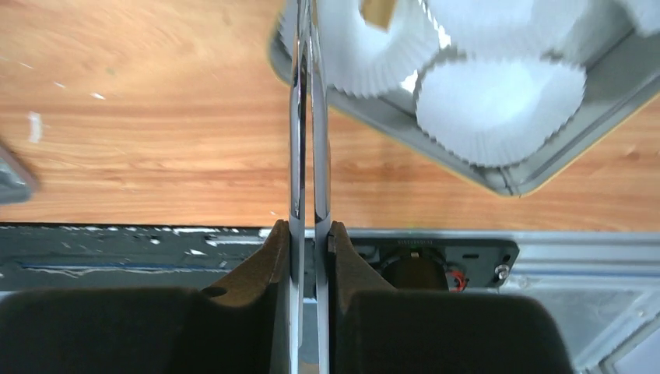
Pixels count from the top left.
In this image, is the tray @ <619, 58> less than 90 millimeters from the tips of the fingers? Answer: No
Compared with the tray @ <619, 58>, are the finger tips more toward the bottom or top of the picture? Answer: Bottom
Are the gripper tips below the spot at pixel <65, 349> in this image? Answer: No
